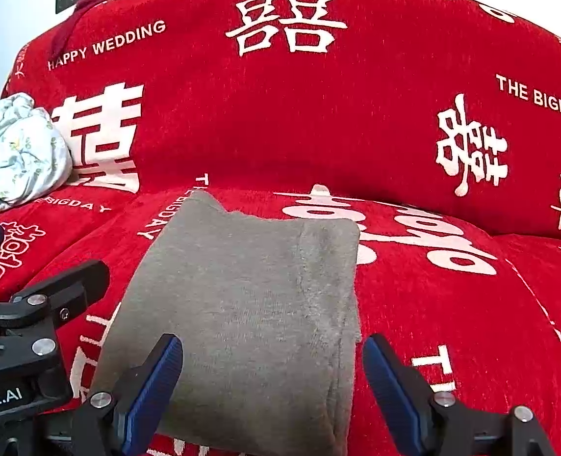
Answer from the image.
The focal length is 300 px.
Give a pixel on a red sofa seat, and its distance along the optical axis in centimeters. -> (x=500, y=343), 24.2 cm
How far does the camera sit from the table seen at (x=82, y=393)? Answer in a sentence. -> I can't find the table in this picture.
